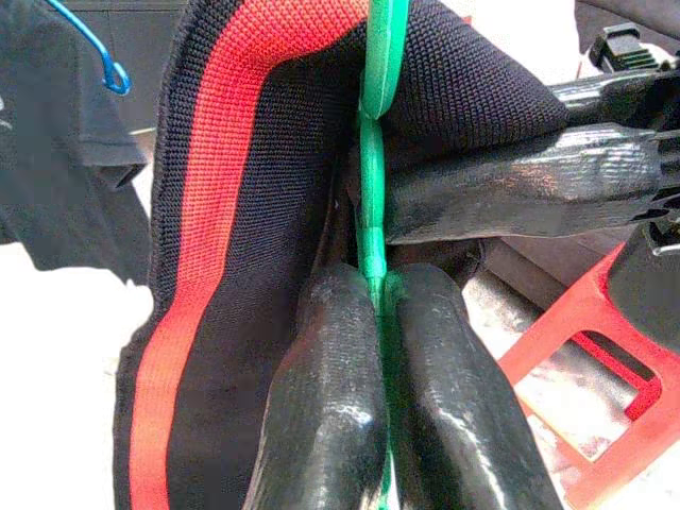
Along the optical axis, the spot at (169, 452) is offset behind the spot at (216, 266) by 1.3 in.
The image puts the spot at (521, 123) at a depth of 3.8 in.
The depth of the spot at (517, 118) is 3.7 in.
